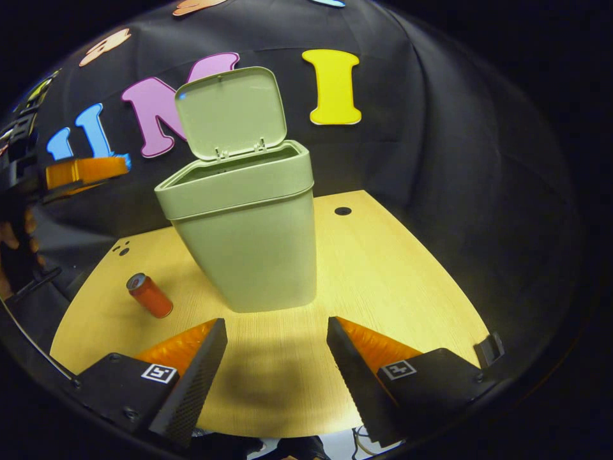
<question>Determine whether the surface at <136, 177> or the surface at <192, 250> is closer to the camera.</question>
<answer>the surface at <192, 250></answer>
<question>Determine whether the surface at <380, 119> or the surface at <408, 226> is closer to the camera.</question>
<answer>the surface at <380, 119></answer>
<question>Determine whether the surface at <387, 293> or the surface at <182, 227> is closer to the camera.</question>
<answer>the surface at <182, 227></answer>
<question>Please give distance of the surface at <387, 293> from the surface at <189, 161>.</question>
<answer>66 cm</answer>
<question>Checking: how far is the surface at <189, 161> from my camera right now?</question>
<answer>52 cm</answer>
